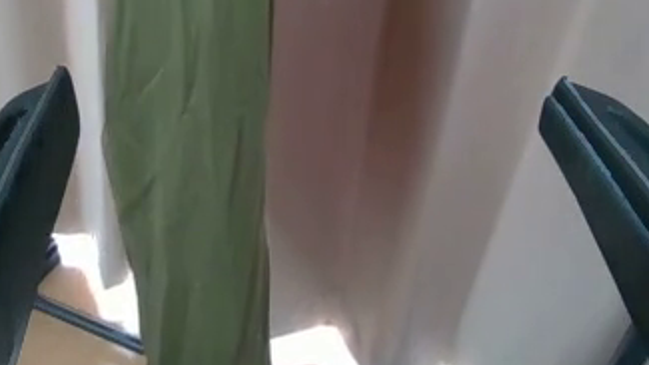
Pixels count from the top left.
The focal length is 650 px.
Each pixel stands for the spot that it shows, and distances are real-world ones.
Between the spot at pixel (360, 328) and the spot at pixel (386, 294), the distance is 0.085 metres.
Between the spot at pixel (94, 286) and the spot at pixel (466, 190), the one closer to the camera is the spot at pixel (466, 190).
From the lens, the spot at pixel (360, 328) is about 0.932 metres away.
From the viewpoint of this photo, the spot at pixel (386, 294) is 0.876 metres away.
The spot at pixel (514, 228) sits 0.790 metres from the camera.
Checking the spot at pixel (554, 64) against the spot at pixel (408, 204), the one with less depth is the spot at pixel (554, 64).
